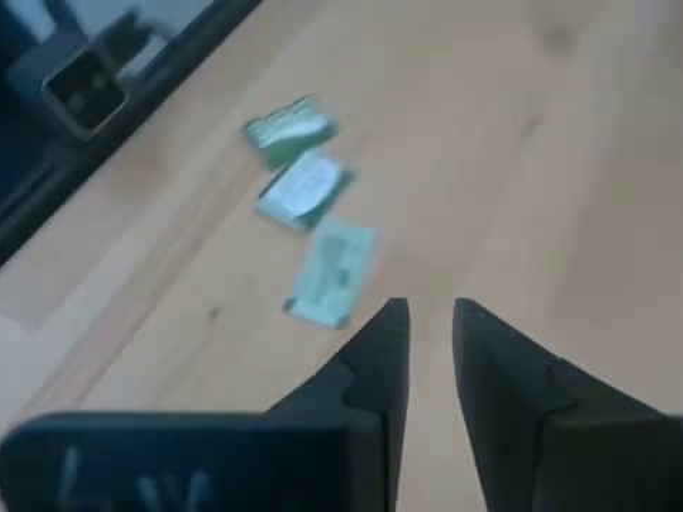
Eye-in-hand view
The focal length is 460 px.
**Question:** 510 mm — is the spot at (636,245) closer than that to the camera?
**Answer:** yes

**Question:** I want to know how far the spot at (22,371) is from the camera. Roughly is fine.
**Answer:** It's roughly 10 in from the lens.

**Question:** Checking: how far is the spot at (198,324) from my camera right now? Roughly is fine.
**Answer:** Close to 10 in.

